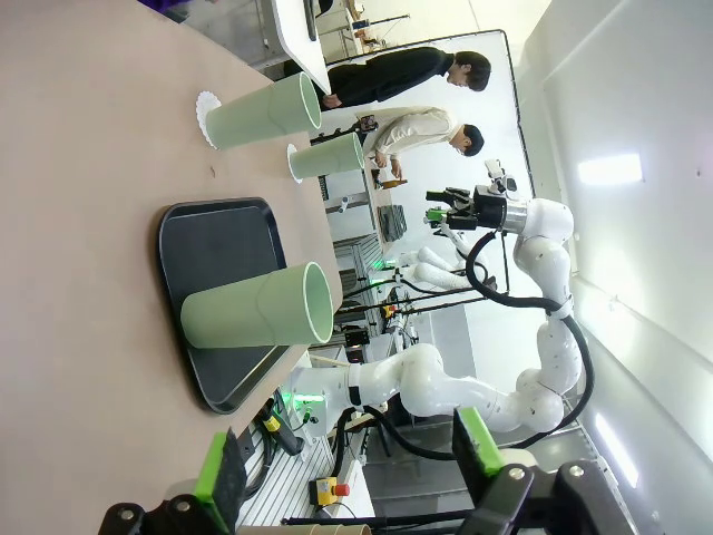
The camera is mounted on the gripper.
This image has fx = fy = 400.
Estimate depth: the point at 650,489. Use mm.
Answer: ~2299 millimetres
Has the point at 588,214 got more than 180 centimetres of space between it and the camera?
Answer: yes
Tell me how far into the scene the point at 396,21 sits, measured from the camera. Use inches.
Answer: ~124.7 inches
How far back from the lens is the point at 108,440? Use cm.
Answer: ~28.3 centimetres
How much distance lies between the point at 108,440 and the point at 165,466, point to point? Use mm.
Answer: ~83 millimetres
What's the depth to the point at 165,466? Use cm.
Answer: ~34.6 centimetres
